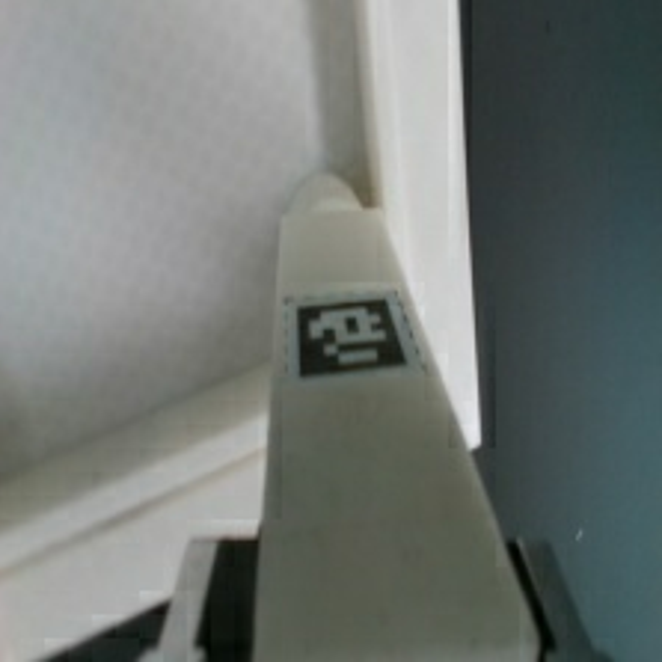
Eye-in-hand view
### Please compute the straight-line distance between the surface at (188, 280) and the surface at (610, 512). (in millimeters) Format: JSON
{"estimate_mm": 199}

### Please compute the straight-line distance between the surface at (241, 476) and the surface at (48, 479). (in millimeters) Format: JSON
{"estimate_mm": 67}

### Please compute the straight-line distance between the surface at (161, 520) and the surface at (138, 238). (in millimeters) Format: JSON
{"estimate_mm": 56}

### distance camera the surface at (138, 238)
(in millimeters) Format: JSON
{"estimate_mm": 167}

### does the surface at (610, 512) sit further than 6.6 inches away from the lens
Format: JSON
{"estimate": true}

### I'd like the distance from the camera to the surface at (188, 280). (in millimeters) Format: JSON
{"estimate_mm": 173}

